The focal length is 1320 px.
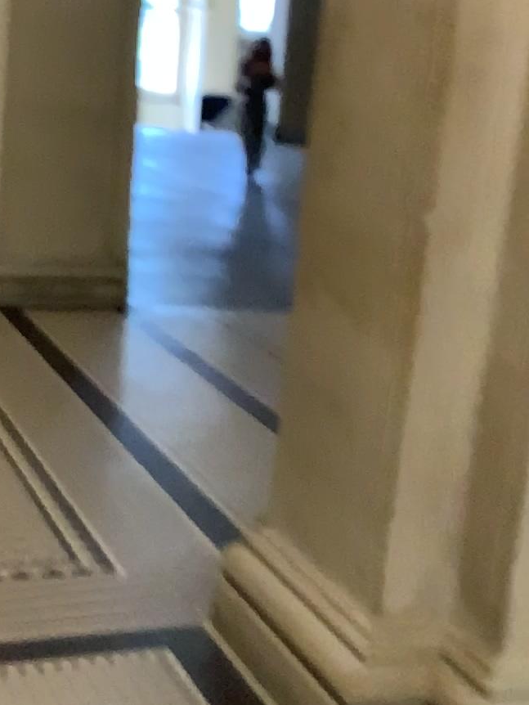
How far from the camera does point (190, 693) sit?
9.36 ft

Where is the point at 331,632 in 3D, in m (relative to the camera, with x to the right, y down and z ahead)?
(0.14, 0.57, 2.68)

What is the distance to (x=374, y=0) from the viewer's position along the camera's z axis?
2.64 metres

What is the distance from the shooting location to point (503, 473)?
2.50 m

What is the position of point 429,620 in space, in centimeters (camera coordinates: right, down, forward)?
(33, 54, 267)

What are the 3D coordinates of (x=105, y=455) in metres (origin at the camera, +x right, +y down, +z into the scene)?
(-0.53, 0.34, 4.38)

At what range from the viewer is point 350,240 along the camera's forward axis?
2712mm

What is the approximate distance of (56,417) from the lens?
4724 mm

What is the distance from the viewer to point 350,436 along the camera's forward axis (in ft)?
8.94

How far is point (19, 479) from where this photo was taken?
13.4 ft

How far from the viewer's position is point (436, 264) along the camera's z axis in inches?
97.6

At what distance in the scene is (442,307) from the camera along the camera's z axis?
2.50 meters
